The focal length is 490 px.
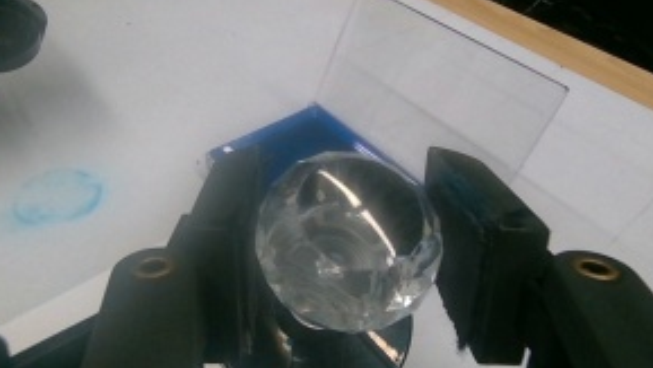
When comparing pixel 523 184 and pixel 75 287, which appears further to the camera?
pixel 523 184

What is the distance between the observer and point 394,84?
29.4 cm

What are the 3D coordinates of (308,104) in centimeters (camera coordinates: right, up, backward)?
(-1.3, 5.8, -36.0)

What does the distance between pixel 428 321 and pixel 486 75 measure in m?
0.129

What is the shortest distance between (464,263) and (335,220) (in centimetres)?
2.3

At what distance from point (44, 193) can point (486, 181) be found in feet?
0.888

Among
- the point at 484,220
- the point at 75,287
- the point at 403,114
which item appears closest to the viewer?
the point at 484,220

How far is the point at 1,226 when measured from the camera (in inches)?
10.21

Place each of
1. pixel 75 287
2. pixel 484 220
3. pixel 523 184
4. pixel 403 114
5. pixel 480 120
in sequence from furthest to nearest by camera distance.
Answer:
pixel 523 184 > pixel 403 114 > pixel 480 120 > pixel 75 287 > pixel 484 220

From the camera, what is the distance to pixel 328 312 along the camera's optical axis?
8.4cm

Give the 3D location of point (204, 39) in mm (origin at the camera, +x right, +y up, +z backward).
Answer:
(-105, 125, -416)

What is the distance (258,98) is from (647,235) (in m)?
0.264

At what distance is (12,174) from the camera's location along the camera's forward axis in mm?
288

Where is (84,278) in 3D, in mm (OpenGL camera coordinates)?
(-121, -48, -242)

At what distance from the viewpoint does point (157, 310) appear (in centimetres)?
6.2

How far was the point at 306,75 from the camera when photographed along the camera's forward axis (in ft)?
1.269

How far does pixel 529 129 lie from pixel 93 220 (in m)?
0.237

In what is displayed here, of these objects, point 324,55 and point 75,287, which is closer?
point 75,287

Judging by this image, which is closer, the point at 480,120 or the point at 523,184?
the point at 480,120

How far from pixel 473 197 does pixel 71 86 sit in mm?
352

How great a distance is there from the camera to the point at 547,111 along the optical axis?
24.2cm

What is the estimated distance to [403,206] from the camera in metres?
0.088

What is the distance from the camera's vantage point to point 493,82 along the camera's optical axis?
10.12 inches
